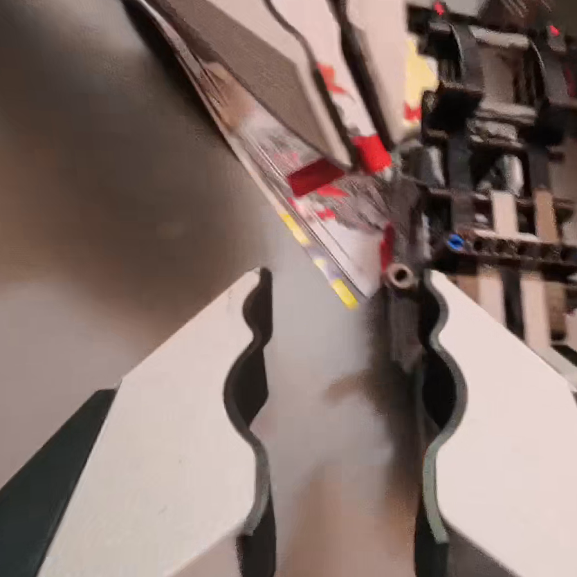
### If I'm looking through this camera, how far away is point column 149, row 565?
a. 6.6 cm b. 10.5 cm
a

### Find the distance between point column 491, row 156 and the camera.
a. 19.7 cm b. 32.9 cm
a

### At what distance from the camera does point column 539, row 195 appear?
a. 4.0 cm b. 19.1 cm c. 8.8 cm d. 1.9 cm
b

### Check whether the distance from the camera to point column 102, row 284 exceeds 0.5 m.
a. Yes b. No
b

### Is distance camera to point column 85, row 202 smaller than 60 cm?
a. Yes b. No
a

